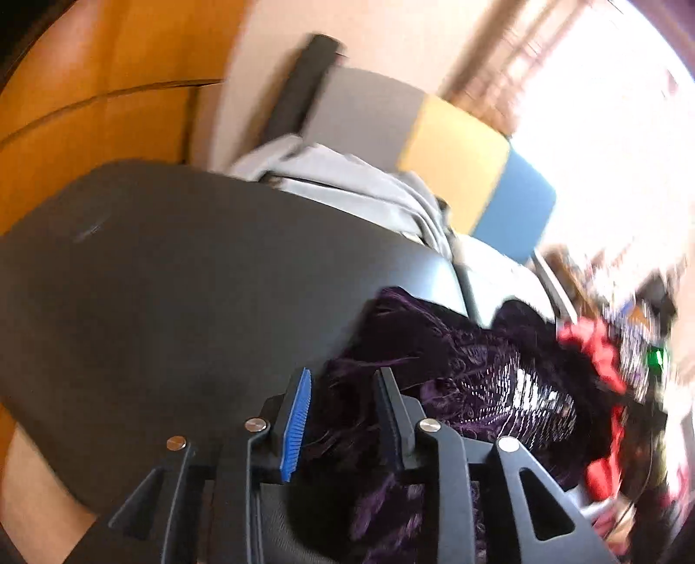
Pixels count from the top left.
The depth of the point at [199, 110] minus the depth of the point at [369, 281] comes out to 39.2 cm.
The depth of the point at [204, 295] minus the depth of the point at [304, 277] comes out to -7.3 cm.
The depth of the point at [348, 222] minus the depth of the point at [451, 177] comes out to -41.7 cm.
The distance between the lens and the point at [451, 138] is 83.0 cm.
